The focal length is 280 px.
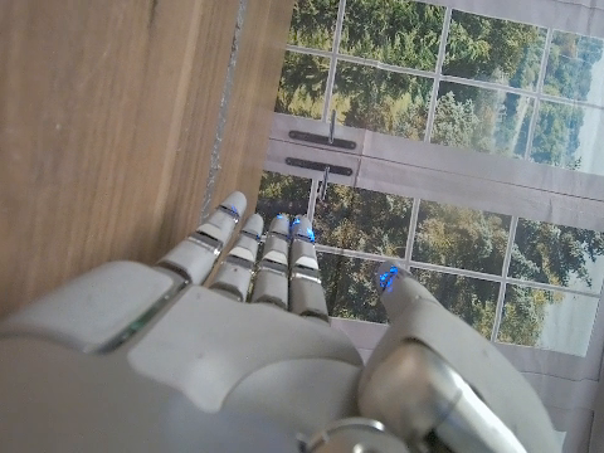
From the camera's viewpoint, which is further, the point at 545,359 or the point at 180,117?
the point at 545,359

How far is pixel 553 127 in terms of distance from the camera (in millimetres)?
520

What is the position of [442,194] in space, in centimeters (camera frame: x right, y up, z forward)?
(26.9, 5.6, 52.6)

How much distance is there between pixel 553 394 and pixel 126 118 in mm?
794

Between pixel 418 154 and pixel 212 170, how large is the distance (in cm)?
40.9

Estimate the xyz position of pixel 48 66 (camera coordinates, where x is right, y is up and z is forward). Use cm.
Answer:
(-8.1, 4.7, 9.6)

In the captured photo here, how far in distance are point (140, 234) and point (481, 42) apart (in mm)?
643

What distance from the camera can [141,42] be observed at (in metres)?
0.138

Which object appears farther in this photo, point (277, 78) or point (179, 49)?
point (277, 78)

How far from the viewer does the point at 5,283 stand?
3.71 inches

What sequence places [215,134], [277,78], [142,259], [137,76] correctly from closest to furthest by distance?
[137,76] → [142,259] → [215,134] → [277,78]

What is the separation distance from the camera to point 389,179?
52.5 centimetres

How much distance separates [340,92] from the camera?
0.526 m

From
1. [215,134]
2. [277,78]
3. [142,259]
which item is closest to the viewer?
[142,259]

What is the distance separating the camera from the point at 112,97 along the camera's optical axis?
0.126 meters

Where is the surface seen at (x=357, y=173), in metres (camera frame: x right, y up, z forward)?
(0.106, 0.092, 0.524)

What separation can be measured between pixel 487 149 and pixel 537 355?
39.1 cm

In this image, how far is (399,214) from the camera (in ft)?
1.726

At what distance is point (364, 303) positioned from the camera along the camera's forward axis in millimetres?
526

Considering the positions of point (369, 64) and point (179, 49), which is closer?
point (179, 49)

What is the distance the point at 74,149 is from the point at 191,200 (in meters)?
0.117

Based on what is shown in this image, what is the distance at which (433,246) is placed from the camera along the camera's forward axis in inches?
20.76

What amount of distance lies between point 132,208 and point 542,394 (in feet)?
2.491
